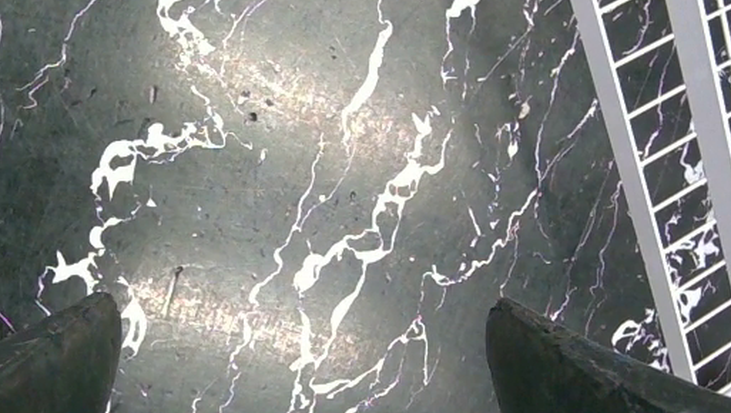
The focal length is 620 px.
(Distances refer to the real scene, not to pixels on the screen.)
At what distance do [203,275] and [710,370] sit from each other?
35.2 cm

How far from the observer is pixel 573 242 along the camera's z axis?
1.221 ft

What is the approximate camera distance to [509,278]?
1.176 feet

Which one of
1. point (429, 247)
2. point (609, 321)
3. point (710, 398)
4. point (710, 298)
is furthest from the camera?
point (710, 298)

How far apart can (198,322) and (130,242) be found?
0.051 m

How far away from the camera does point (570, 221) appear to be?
0.369 metres

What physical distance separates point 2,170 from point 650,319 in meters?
0.380

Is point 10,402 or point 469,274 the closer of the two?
point 10,402

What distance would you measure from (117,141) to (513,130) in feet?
0.675

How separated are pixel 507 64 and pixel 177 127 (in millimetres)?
176

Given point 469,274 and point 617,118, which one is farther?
point 469,274

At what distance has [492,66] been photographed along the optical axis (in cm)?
33.3

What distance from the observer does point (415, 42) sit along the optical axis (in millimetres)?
315

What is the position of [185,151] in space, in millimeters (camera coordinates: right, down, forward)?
(-83, -25, 278)

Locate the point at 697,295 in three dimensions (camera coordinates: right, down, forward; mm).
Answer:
(216, 59, 418)

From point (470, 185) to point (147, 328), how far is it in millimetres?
183

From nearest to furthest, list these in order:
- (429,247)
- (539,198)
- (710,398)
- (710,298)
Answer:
(710,398)
(429,247)
(539,198)
(710,298)

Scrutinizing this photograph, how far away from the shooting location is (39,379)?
0.099m

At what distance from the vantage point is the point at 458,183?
13.24 inches

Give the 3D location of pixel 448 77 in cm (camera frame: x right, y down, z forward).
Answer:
(4.2, -6.6, 32.4)

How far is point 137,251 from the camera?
0.907ft

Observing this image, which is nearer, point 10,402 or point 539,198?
point 10,402

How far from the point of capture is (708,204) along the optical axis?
40.8 centimetres
